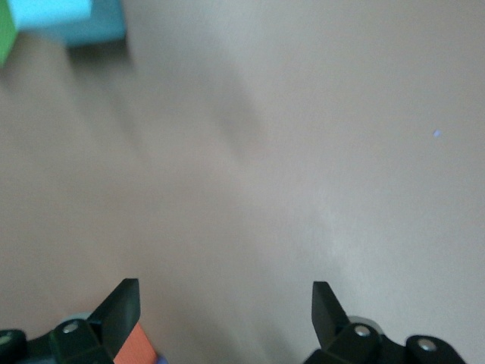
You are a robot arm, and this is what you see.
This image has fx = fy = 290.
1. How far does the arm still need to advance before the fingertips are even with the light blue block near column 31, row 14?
Something like 7.5 centimeters.
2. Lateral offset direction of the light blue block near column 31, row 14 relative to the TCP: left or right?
Pretty sure it's left.
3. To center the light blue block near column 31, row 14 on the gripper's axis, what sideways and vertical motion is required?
Move 15.3 centimeters left and 18.6 centimeters up.
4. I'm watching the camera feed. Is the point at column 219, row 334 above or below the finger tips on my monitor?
The point at column 219, row 334 appears below the finger tips in the shot.
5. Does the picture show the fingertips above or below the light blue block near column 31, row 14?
The fingertips appear below the light blue block near column 31, row 14 in the picture.
